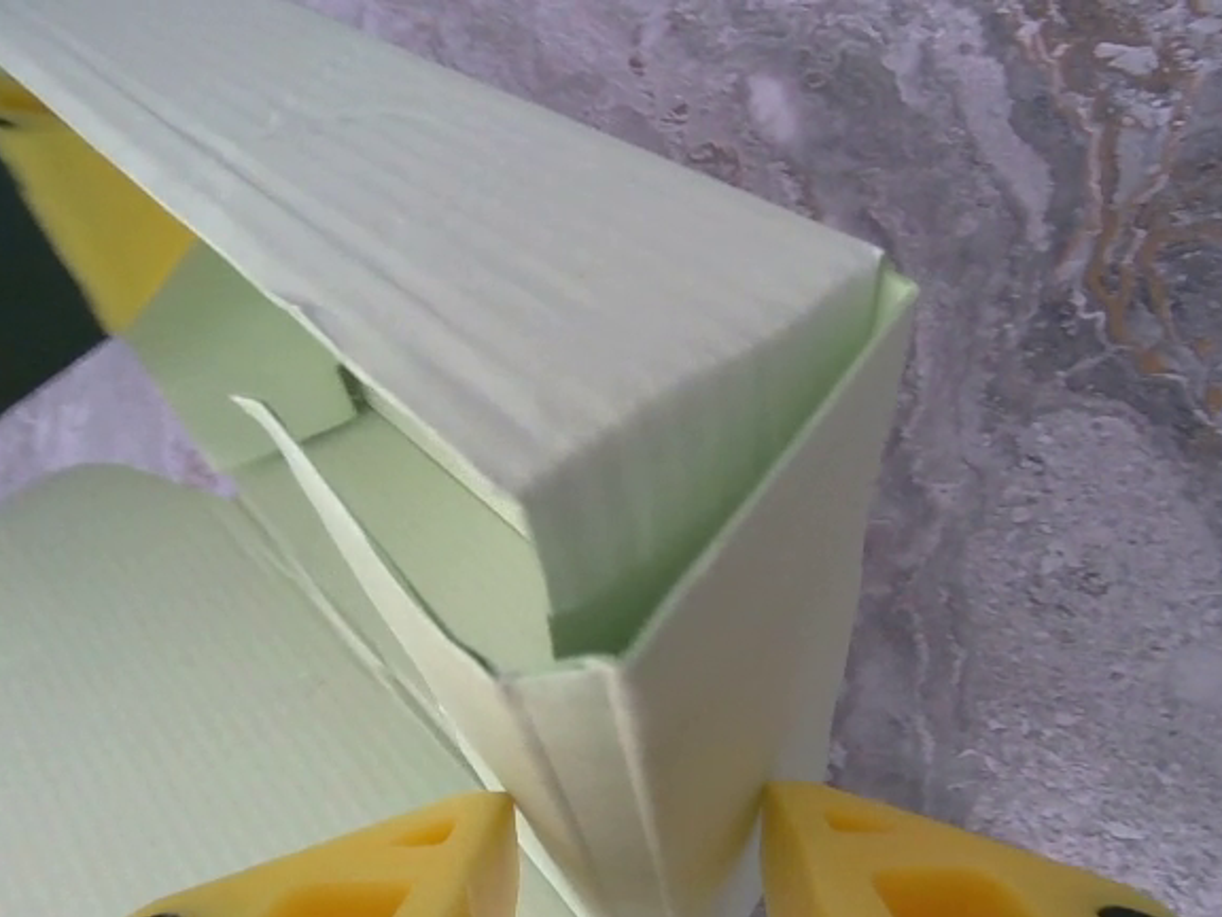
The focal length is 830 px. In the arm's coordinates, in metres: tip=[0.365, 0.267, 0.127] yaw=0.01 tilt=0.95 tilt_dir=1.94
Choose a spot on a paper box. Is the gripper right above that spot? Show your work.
Paper box: pixel (537, 391)
Where the gripper would land: (638, 824)
Gap right in the image ≈ 0.015 m (measured parallel to the ground, though from here the point appears left of the landing spot)
Gap up in the image ≈ 0.026 m
Image right, in the arm's axes = (cos(yaw), sin(yaw)) = (cos(0.01), sin(0.01)) = (1.000, 0.010)
Image up, in the arm's axes = (-sin(yaw), cos(yaw)) = (-0.010, 1.000)
Move = gap right × image right + gap up × image up = 0.015 × (1.000, 0.010) + 0.026 × (-0.010, 1.000) = (0.015, 0.026) m
New position = tip + move = (0.365, 0.267) + (0.015, 0.026) = (0.380, 0.293) m
Distance to move = √(0.015² + 0.026²) = 0.030 m
Lined up (within 0.02 m)? 0.030 ≥ 0.02, so no
